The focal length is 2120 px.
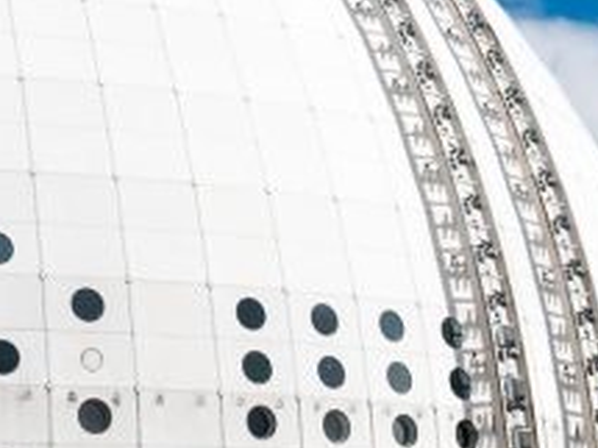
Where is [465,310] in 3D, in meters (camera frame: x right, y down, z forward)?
(2.87, 1.52, 38.34)

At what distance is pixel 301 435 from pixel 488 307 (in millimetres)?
5106

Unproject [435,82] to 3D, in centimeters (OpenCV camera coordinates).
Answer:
(251, -268, 4113)

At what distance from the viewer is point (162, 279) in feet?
113

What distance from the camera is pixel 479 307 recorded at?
1507 inches

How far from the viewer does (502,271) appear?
128 ft

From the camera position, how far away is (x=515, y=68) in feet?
148

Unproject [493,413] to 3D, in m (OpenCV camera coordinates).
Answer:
(3.28, 3.26, 37.64)

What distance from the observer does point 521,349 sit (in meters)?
38.1

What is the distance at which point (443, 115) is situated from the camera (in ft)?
133

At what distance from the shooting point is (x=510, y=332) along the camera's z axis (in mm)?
38479

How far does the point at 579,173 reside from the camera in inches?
1831

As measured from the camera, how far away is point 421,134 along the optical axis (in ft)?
132
